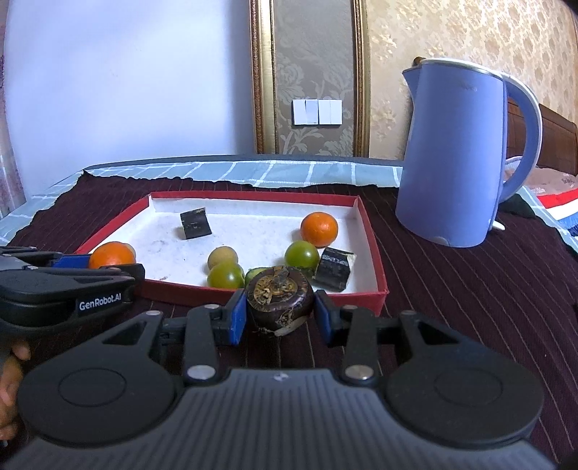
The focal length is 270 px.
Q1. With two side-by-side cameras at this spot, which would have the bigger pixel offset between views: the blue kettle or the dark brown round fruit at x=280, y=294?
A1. the dark brown round fruit

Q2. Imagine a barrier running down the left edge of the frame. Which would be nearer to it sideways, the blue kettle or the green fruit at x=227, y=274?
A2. the green fruit

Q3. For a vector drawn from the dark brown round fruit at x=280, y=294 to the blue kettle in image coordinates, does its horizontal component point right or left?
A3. right

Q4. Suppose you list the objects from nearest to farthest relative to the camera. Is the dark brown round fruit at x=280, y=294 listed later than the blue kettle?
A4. no

